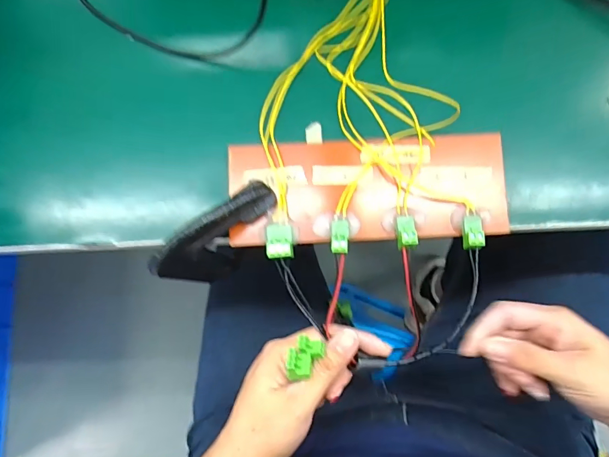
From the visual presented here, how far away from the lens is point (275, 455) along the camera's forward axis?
0.938 ft

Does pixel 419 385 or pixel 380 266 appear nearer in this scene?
pixel 419 385

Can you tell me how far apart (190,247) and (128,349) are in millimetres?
925

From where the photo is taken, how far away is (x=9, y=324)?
3.479ft

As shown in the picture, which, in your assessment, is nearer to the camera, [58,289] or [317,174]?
[317,174]

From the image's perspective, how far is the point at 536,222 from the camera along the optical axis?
0.962ft

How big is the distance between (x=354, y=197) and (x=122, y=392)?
39.68 inches

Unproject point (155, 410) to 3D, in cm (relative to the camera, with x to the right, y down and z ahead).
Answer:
(-36.4, 44.9, 107.6)

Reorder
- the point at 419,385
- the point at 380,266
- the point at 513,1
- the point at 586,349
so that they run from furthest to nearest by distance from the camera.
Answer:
the point at 380,266 → the point at 419,385 → the point at 513,1 → the point at 586,349

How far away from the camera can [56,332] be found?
108.3 cm

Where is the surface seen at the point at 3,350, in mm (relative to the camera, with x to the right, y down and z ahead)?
(-693, 283, 1042)

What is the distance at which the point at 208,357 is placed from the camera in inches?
21.07

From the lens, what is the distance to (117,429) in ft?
3.479

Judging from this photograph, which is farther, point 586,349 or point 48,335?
point 48,335

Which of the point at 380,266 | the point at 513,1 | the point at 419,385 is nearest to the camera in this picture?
the point at 513,1

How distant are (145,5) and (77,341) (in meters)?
0.941

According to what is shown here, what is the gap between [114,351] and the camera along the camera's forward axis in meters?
1.092

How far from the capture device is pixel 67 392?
1.070m

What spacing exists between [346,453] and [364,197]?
21.3 centimetres

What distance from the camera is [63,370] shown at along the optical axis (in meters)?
1.076

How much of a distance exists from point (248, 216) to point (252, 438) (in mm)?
150

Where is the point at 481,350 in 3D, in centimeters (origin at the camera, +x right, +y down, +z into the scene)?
(13.6, 9.4, 31.2)

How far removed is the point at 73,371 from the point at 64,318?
0.129m
